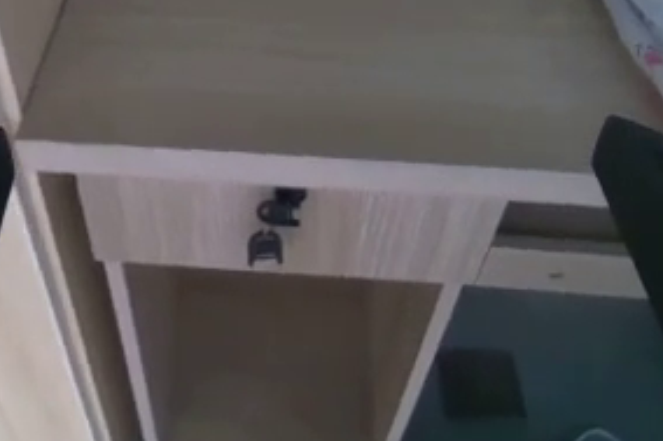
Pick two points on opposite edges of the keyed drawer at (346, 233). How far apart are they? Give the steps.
True span ≈ 28.3 cm
Edges: (87, 218), (490, 242)
Span in pixels = √((490 - 87)² + (242 - 218)²) = 404 px
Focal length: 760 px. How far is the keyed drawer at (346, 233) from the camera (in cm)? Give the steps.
Distance from the camera = focal length × true span / span in pixels = 760 × 28.3 / 404 = 53.2 cm
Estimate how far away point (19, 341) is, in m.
0.682
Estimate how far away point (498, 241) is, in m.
0.533
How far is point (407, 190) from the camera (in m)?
0.469
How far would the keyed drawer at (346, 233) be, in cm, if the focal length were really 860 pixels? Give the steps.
Distance from the camera = focal length × true span / span in pixels = 860 × 28.3 / 404 = 60.2 cm
